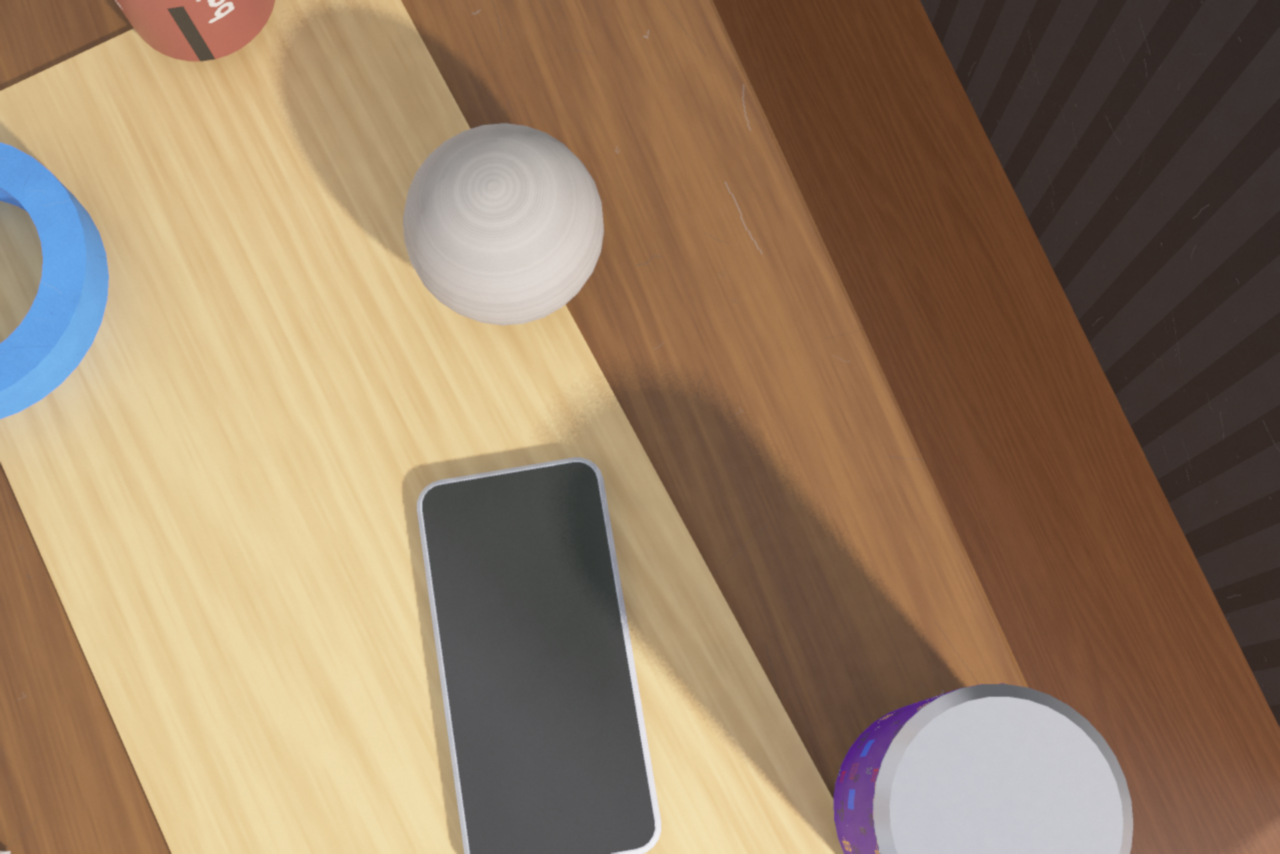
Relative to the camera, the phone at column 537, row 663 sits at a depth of 541 mm.
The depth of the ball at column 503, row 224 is 514 mm.
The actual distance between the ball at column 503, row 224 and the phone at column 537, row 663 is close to 156 mm.
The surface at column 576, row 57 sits 608 mm from the camera.
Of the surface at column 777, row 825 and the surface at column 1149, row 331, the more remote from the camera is the surface at column 1149, row 331.
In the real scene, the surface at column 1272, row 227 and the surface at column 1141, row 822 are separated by 518 mm, point to point.
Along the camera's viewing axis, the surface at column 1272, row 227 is 953 mm out.
